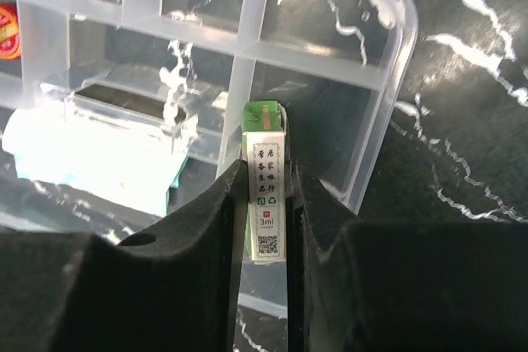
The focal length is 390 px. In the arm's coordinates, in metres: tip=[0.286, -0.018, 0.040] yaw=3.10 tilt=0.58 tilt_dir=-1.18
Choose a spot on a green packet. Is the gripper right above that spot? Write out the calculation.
Green packet: pixel (264, 124)
Where the gripper would land: (267, 166)
Offset right in the image ≈ -0.003 m
Offset up in the image ≈ 0.016 m
Image right, in the arm's axes = (cos(yaw), sin(yaw)) = (cos(3.10), sin(3.10)) = (-0.999, 0.042)
Image up, in the arm's axes = (-sin(yaw), cos(yaw)) = (-0.042, -0.999)
Move = offset right × image right + offset up × image up = -0.003 × (-0.999, 0.042) + 0.016 × (-0.042, -0.999) = (0.002, -0.016) m
Goal = tip + move = (0.286, -0.018) + (0.002, -0.016) = (0.288, -0.034) m
Distance to move = √(0.002² + (-0.016)²) = 0.016 m
Lined up (within 0.02 m)? 0.016 < 0.02, so yes
